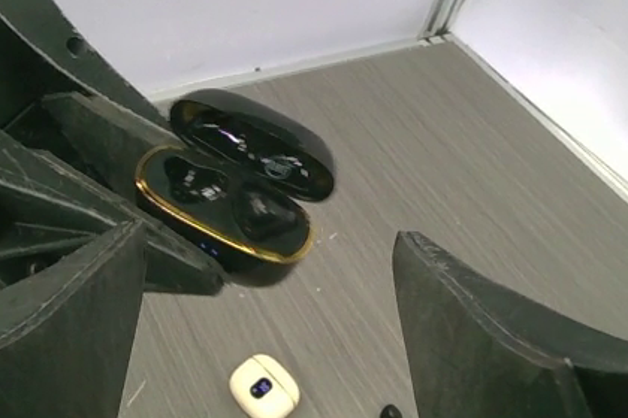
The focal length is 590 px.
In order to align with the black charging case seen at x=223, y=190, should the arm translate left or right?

left

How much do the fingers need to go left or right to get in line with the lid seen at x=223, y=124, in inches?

left: 0.5 inches

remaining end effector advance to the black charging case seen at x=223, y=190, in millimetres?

about 23 millimetres

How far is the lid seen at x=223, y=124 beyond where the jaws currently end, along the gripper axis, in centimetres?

about 3.7 centimetres

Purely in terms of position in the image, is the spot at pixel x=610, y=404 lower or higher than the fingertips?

lower

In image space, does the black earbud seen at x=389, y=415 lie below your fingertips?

yes

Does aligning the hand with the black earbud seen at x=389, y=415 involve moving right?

yes

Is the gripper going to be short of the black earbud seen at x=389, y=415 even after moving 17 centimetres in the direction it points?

no

